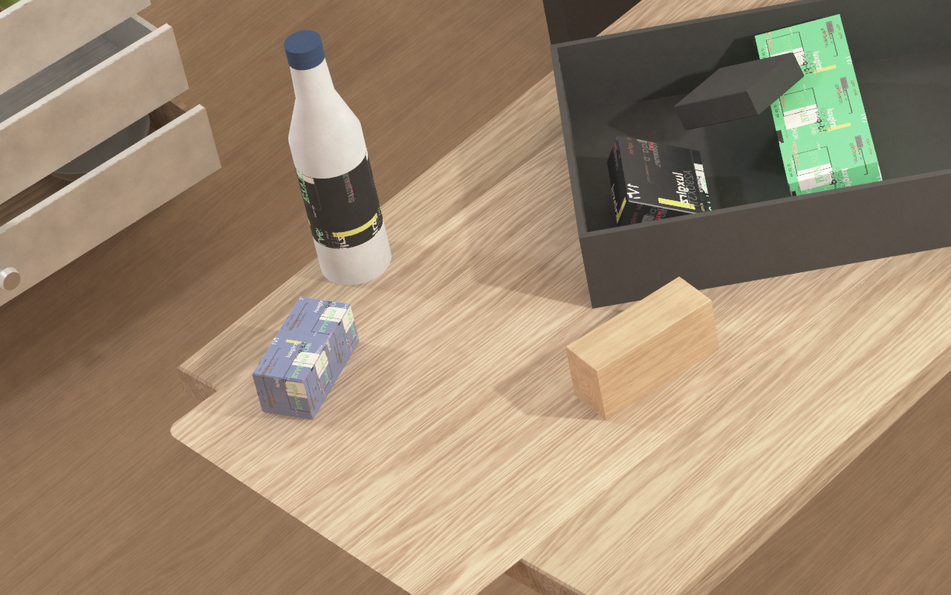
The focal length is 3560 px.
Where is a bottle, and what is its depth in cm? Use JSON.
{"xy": [333, 170], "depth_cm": 286.5}
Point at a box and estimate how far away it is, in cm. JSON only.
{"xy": [821, 110], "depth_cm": 289.5}
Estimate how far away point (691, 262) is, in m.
2.849
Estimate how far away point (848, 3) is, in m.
3.009
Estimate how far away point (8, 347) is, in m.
4.327
